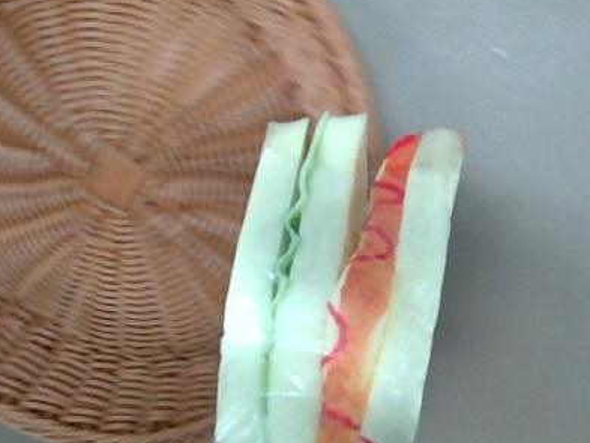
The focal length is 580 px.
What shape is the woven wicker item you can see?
It looks round.
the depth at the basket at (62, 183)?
Around 34.8 centimeters
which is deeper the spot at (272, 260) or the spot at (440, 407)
The spot at (440, 407)
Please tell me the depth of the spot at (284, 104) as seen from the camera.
Around 30.7 centimeters
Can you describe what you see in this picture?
Two pale pieces that look like toy sandwiches, one with a wavy green filling and one with an orange-red filling, are in front of a brown woven wicker basket on a plain grey surface.
